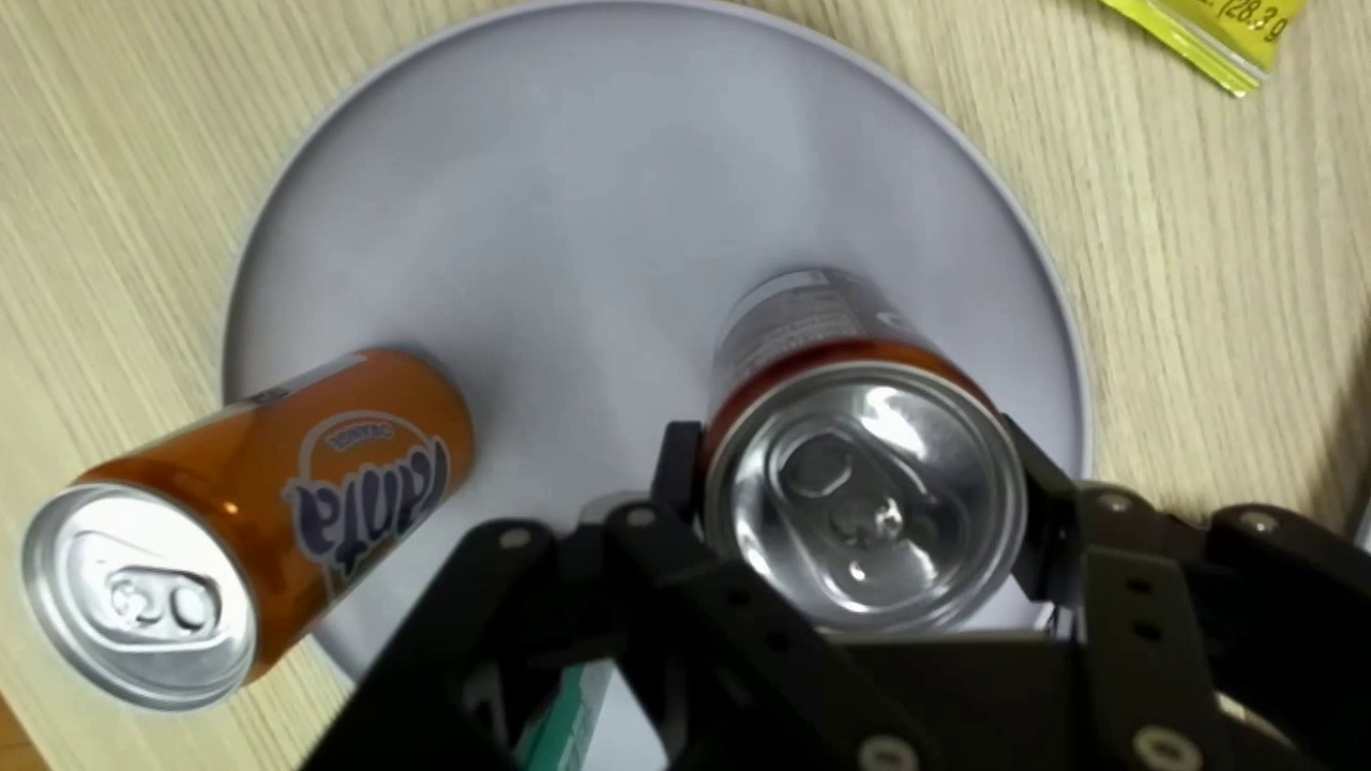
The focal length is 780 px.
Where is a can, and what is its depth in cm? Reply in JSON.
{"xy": [211, 537], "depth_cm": 15.4}
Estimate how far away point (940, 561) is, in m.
0.139
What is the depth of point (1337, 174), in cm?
20.4
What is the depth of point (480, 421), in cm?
25.2
